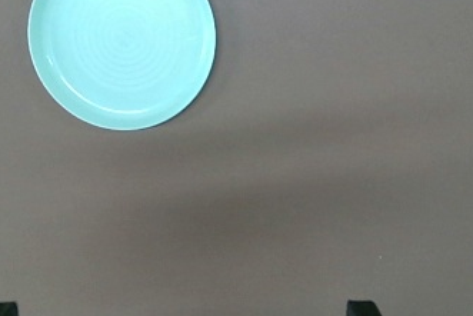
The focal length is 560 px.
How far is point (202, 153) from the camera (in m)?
0.57
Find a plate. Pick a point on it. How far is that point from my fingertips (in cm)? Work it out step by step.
Where the fingertips would meet: pixel (184, 314), depth ~ 16.4 cm
Plate: pixel (120, 27), depth ~ 55.0 cm
Ahead = object depth - fingertip depth = 55.0 - 16.4 = 38.6 cm
Right of the fingertips ~ -8.7 cm
Down from the fingertips ~ -13.9 cm
Distance = sqrt(ahead**2 + right**2 + down**2) = sqrt(38.6**2 + (-8.7)**2 + (-13.9)**2) = 41.9 cm
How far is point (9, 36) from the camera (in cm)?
56.0
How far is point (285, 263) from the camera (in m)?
0.59
